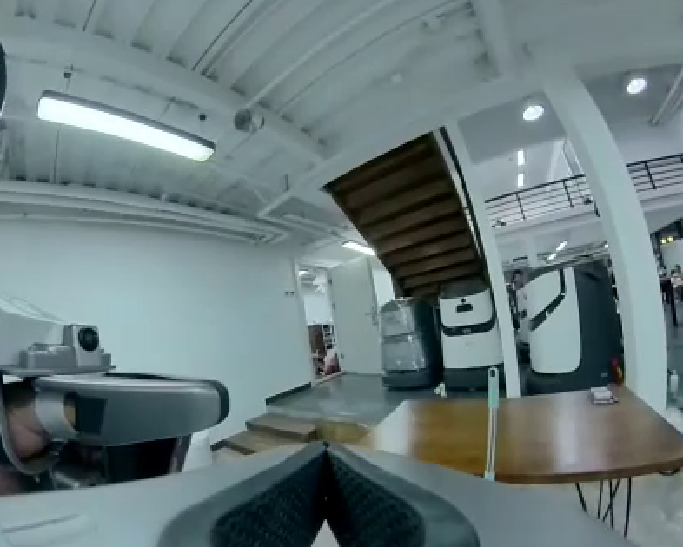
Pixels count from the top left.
Question: camera to the mop handle near (492, 428) distance pls
Give it in meters.
Answer: Around 0.52 metres.

Question: Where along the depth axis is point (244, 204), counting from the camera? Give it in meters.
Answer: Around 3.18 metres.

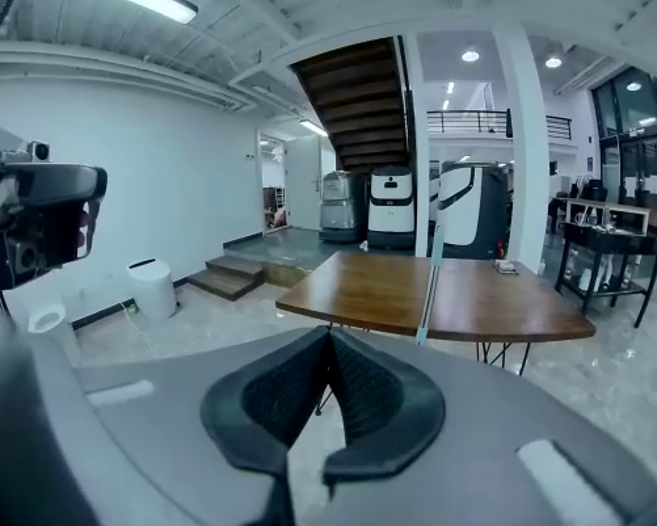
Question: camera to point (181, 121) distance pls
Give it in meters.
Answer: Around 1.81 metres.

Question: Where along the depth axis is the table near (369, 289), counting from the camera? Give it in meters.
Answer: Around 0.71 metres.

